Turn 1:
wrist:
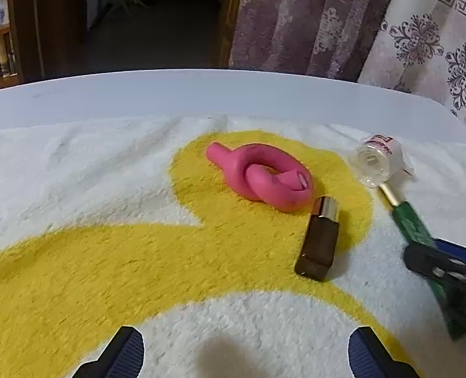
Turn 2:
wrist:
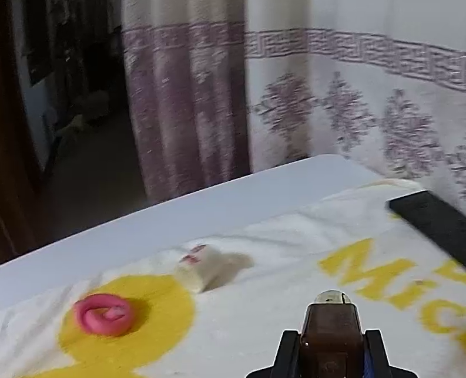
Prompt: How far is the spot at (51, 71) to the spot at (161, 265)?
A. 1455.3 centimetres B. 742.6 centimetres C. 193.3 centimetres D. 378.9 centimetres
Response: D

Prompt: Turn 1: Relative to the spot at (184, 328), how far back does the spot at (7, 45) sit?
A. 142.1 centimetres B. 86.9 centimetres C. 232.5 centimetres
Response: B

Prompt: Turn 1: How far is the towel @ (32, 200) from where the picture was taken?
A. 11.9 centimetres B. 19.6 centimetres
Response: B

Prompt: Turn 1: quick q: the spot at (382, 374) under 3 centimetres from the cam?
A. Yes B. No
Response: B

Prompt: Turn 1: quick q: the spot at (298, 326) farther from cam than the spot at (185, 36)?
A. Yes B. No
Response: B

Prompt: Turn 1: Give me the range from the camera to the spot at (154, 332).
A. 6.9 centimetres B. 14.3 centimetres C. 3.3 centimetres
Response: B

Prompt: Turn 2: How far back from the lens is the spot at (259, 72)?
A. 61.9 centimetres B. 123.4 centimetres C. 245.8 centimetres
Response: A

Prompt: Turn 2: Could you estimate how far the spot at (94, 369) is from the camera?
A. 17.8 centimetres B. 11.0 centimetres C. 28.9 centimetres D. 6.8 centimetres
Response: C

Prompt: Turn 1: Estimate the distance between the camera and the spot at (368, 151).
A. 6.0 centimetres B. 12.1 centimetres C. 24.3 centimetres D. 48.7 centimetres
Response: C

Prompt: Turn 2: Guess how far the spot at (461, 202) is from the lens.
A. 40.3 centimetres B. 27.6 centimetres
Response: A

